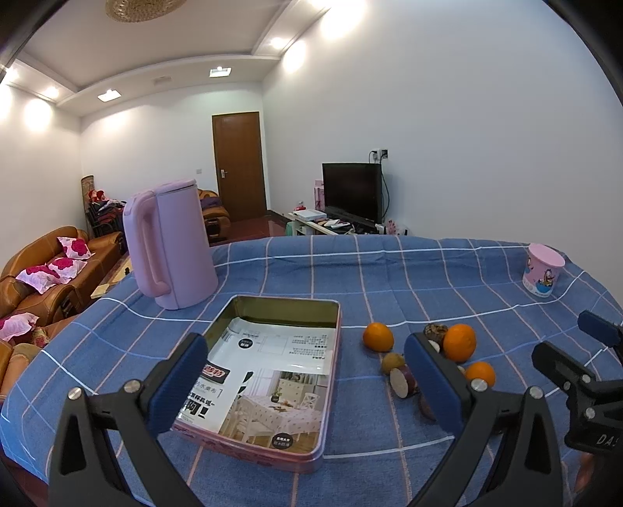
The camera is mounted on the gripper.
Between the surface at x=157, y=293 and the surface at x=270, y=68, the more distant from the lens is the surface at x=270, y=68.
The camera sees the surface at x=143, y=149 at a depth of 301cm.
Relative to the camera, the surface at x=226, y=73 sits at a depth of 282cm.
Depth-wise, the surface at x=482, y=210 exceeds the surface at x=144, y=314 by 63cm.
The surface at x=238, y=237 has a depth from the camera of 334cm.
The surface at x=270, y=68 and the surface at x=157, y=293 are 430cm apart.
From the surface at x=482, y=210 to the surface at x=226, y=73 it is 410cm.
